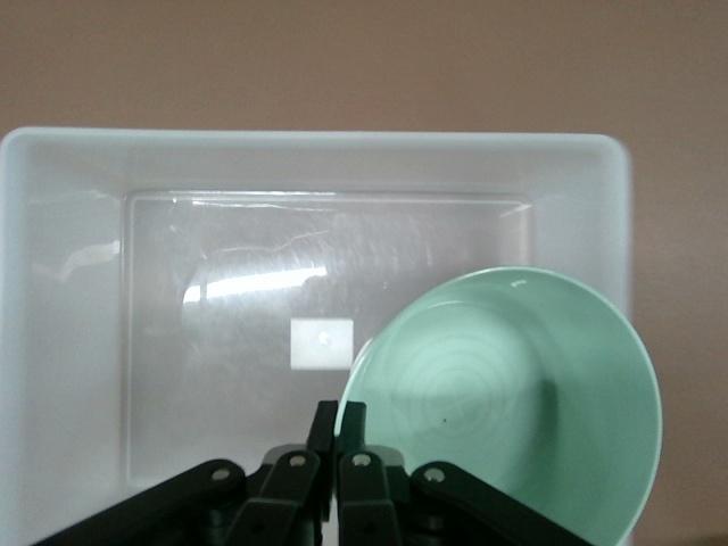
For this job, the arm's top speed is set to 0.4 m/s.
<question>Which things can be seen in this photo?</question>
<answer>A green bowl, a clear plastic bin, a black gripper and a plain brown surface are in view.</answer>
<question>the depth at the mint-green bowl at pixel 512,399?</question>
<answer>19.6 cm</answer>
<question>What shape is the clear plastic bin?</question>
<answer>Rectangular with rounded corners</answer>
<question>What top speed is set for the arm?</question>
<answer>0.4 m/s</answer>
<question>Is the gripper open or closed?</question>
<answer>Closed, or very nearly</answer>
